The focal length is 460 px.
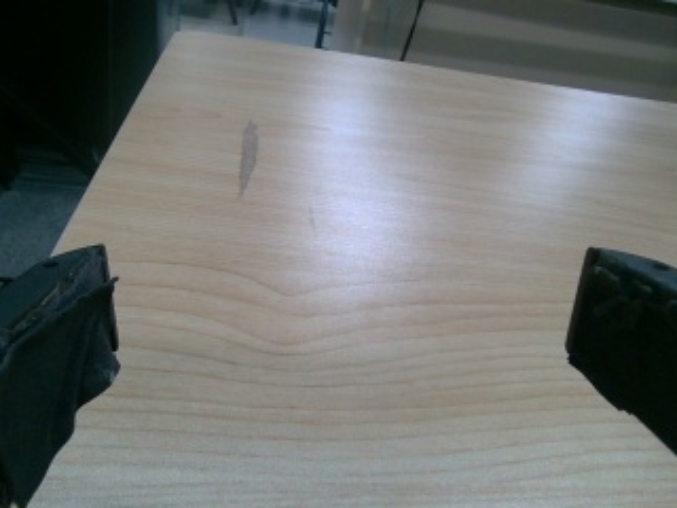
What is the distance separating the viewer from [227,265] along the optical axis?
0.604 feet

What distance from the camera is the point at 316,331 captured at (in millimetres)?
168

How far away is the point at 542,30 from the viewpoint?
1.480 metres

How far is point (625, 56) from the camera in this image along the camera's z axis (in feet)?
5.046

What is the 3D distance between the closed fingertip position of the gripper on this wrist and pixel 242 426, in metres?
0.059

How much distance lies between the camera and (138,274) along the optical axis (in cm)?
16.9

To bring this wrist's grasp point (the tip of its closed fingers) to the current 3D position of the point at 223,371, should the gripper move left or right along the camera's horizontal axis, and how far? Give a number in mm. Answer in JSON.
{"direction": "left", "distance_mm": 36}

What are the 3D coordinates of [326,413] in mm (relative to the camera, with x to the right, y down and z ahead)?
(-4, 49, 142)

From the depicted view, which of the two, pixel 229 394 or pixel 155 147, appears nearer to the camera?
pixel 229 394

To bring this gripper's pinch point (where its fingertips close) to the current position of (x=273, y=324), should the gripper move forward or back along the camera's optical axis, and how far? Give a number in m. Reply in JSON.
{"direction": "forward", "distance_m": 0.053}

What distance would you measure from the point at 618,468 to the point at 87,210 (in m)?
0.219

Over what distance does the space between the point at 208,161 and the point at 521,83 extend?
1.275 feet

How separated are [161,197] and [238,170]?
0.159 feet

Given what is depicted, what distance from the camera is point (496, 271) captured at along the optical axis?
0.222 meters

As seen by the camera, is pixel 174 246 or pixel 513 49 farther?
pixel 513 49

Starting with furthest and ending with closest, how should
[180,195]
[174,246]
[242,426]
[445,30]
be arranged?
[445,30], [180,195], [174,246], [242,426]

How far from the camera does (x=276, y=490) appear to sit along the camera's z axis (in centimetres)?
12.1

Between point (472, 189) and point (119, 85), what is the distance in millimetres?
1243

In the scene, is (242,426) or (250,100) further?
(250,100)

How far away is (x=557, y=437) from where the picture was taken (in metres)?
0.156

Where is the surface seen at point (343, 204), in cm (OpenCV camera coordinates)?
(0.2, -2.6, 24.0)

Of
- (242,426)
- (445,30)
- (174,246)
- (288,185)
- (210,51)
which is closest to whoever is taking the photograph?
(242,426)

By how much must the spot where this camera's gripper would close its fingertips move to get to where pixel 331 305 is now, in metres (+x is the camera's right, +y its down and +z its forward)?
(-0.002, 0.018, 0.068)

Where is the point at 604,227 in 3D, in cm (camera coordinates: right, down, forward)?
(15.2, -1.5, 27.9)

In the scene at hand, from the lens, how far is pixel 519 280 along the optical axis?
0.722 ft

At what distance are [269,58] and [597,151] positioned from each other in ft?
0.923

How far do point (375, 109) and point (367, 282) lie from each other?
0.668 feet
